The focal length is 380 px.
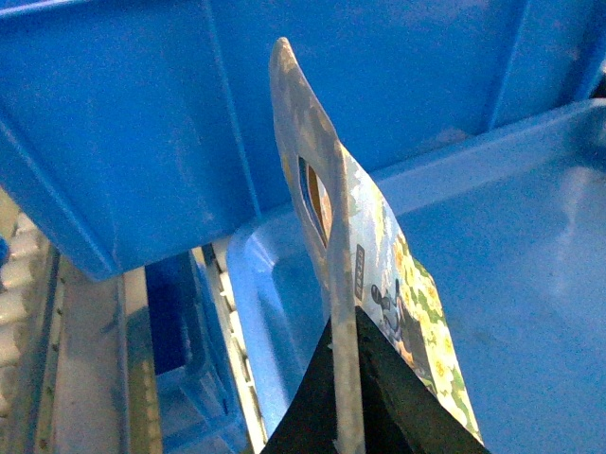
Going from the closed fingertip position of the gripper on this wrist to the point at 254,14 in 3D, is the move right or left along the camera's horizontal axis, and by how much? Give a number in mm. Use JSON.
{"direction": "left", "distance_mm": 37}

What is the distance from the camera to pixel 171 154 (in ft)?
0.70

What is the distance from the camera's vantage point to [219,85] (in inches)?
7.79

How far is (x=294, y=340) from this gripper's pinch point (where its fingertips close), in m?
0.14

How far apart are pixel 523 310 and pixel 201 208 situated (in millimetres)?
207

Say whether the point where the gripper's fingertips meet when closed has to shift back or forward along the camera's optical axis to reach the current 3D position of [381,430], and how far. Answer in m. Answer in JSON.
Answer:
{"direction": "back", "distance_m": 0.030}

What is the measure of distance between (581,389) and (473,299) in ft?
0.22

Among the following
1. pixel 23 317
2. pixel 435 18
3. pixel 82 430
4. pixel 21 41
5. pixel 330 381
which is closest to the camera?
pixel 330 381

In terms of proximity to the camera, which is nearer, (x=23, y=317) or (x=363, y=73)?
(x=363, y=73)

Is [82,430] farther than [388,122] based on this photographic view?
No

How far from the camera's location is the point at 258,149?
23.3 centimetres

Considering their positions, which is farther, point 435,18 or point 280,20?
point 435,18

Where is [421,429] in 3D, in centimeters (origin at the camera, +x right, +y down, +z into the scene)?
(1.8, 3.2, 6.2)

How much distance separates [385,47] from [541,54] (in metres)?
0.13

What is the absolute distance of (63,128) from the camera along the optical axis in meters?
0.18

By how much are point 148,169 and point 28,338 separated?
15.9 cm

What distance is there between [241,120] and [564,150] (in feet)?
0.86

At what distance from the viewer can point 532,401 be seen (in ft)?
0.62

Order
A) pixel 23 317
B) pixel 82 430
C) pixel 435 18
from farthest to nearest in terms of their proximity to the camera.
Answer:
pixel 23 317 > pixel 435 18 > pixel 82 430

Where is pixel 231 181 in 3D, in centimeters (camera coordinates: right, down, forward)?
(-5.1, -3.2, 23.9)

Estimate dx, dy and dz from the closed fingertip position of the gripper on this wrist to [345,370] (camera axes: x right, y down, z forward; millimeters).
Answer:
(-3, 4, -28)

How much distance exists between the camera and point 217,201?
246mm

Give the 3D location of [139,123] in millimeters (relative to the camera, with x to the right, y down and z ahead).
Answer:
(-89, -56, 195)

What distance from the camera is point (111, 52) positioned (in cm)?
17.1

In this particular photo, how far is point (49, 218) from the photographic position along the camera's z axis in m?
0.21

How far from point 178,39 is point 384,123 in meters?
0.14

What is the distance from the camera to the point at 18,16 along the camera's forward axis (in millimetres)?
149
